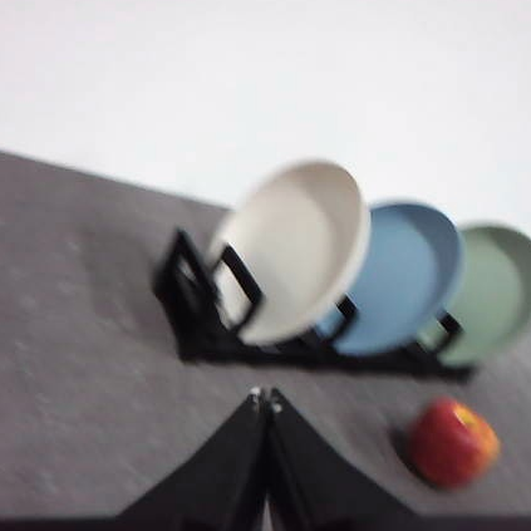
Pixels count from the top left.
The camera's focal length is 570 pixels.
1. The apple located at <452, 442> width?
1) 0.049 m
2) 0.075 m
2
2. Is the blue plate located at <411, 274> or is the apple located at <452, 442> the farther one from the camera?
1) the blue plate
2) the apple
1
